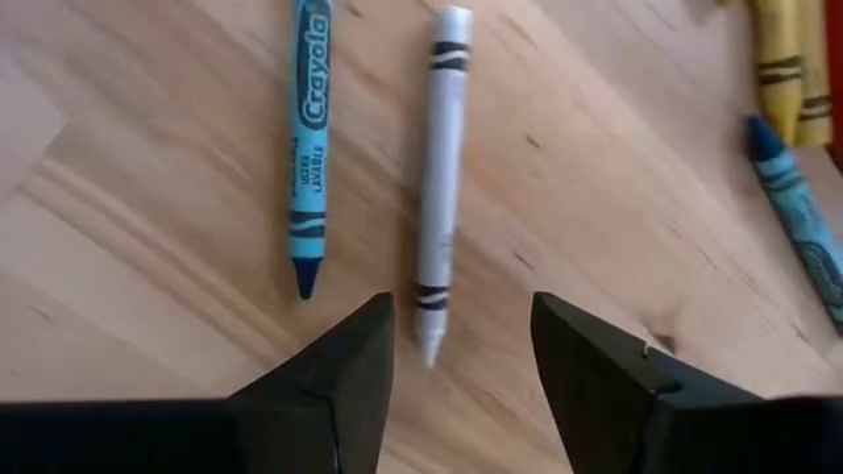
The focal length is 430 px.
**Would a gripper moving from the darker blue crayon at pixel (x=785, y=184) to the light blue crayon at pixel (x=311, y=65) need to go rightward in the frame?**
no

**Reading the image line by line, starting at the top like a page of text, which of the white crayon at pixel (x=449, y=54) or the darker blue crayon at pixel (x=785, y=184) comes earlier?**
the white crayon

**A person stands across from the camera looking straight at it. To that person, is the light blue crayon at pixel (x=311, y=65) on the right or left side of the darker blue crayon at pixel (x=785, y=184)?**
right

